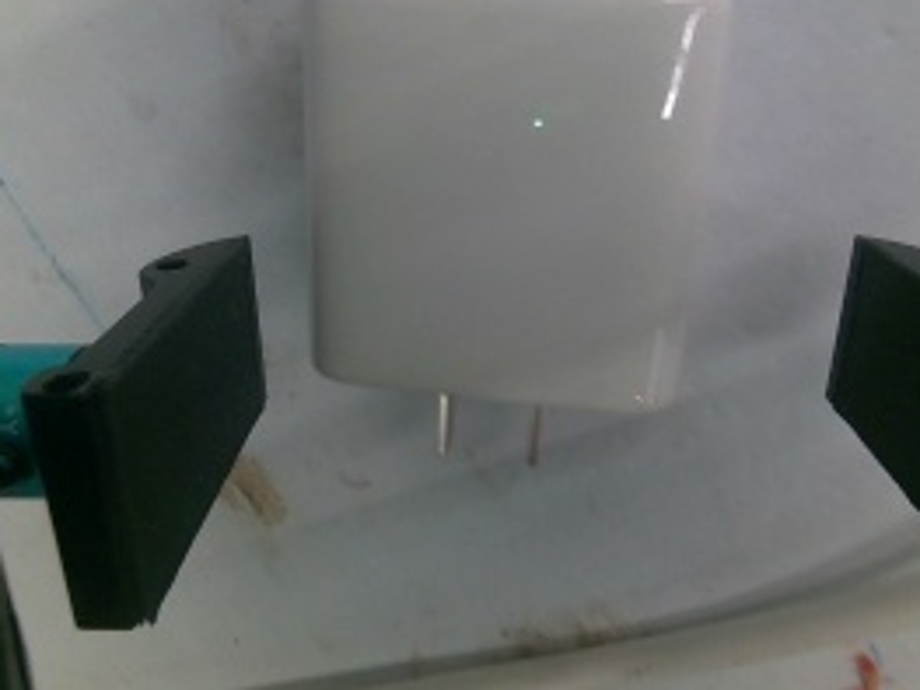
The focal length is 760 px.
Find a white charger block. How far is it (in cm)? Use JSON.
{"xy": [512, 92], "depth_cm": 9.0}
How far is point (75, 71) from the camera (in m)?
0.11
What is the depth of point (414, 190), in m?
0.10
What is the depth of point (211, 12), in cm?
10.9
